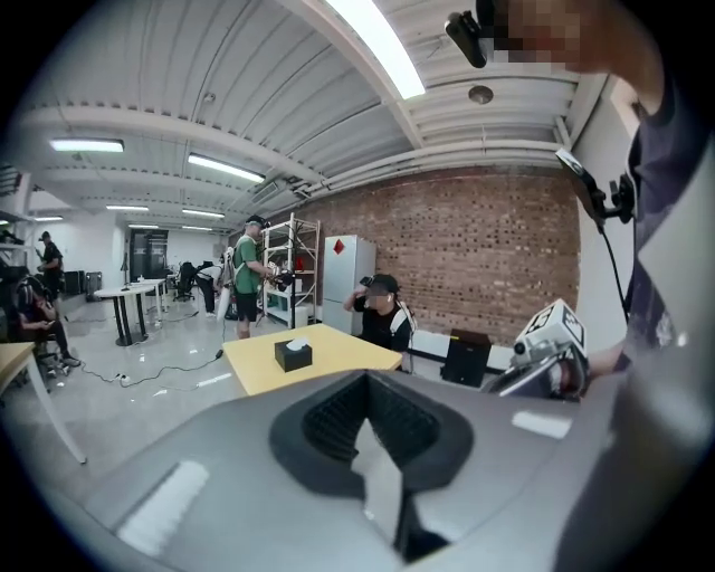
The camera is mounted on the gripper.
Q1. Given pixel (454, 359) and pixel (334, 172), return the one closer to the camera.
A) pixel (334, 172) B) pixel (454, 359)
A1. B

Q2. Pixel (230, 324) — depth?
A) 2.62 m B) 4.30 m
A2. A

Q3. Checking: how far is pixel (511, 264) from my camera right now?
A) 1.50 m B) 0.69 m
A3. A

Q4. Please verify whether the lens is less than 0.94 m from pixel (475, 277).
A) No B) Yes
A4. A

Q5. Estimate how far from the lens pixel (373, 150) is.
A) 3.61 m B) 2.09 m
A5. B

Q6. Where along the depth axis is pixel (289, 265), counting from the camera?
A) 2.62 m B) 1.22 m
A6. A

